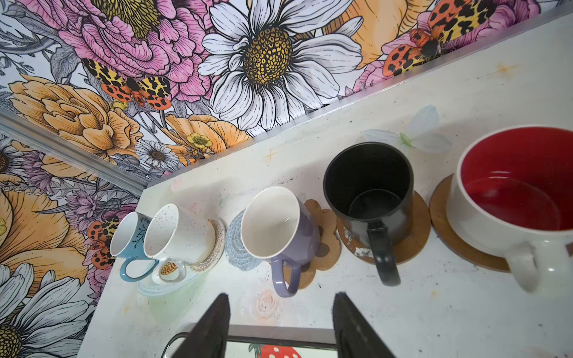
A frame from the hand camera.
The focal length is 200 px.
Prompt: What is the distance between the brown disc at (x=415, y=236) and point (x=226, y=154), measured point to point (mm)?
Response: 454mm.

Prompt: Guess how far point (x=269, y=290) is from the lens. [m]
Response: 0.309m.

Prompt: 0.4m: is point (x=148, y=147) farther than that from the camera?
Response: Yep.

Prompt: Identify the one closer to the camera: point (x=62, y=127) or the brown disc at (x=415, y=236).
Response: The brown disc at (x=415, y=236).

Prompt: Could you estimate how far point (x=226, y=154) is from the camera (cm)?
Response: 54.0cm.

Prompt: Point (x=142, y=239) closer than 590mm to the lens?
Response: Yep.

